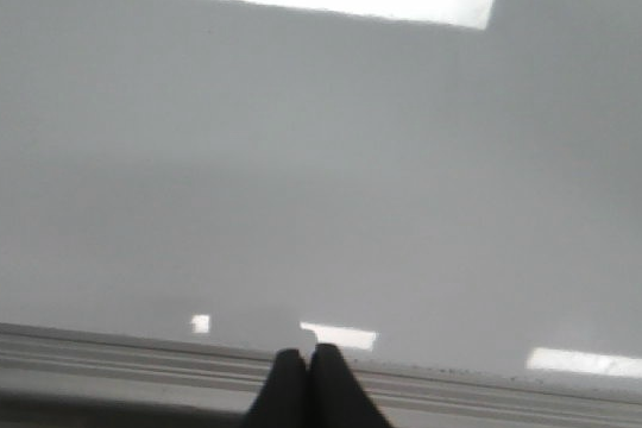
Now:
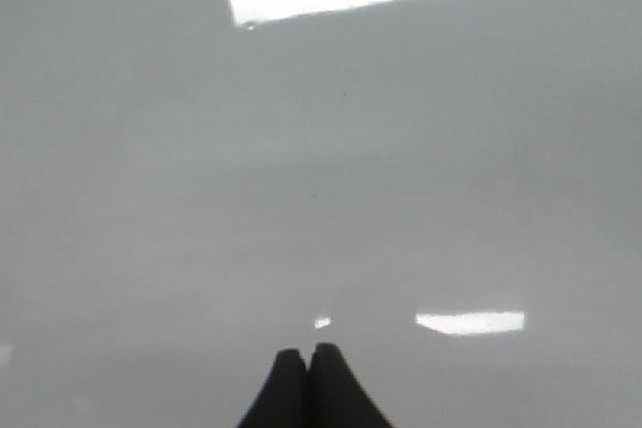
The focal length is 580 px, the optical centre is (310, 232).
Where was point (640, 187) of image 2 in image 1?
[561, 111]
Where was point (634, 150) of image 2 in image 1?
[562, 72]
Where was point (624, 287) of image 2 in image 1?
[527, 212]
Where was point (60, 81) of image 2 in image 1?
out of view
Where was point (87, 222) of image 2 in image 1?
out of view
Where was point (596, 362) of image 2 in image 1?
[485, 285]
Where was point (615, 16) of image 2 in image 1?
out of view
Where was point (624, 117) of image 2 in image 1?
[560, 35]
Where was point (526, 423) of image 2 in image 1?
[401, 340]
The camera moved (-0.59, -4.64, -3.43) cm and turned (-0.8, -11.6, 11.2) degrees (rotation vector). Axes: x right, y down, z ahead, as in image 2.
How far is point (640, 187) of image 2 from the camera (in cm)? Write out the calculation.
In image 1: (561, 111)
Lens distortion: small
Corrected for the turn = (561, 111) rotated by (0.8, 11.6, -11.2) degrees = (682, 24)
Shift in y = 24 − 187 = -163 px
Pixels from centre = 24 − 232 = -208 px
Depth = (focal length × move down − pixels from centre × move ahead) / shift = (580 × (-4.64) − (-208) × (-3.43)) / (-163) = (-2691.2 − 713.44) / (-163) = -3404.64 / (-163) = 20.9 cm
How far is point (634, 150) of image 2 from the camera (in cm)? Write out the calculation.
In image 1: (562, 72)
Lens distortion: small
Corrected for the turn = (562, 72) rotated by (0.8, 11.6, -11.2) degrees = (675, -19)
Shift in y = -19 − 150 = -169 px
Pixels from centre = -19 − 232 = -251 px
Depth = (focal length × move down − pixels from centre × move ahead) / shift = (580 × (-4.64) − (-251) × (-3.43)) / (-169) = (-2691.2 − 860.93) / (-169) = -3552.13 / (-169) = 21.0 cm
